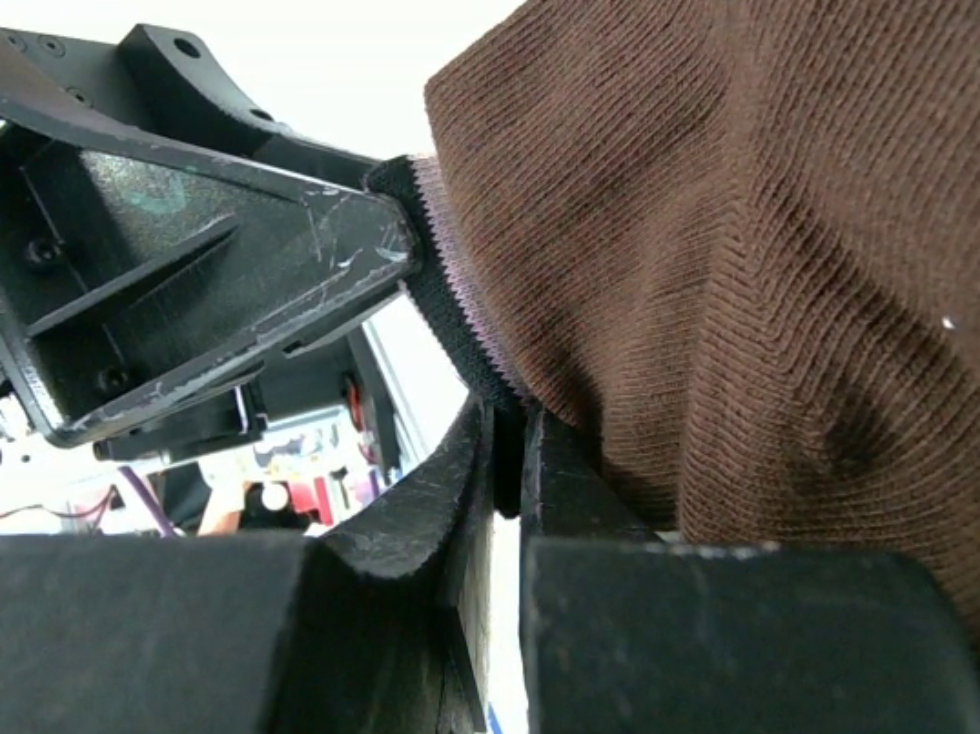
### How should I move, left or right, to get my gripper in line with the dark brown fabric sock?
Right

### How far is the dark brown fabric sock from where the picture was taken?
Approximately 6.8 centimetres

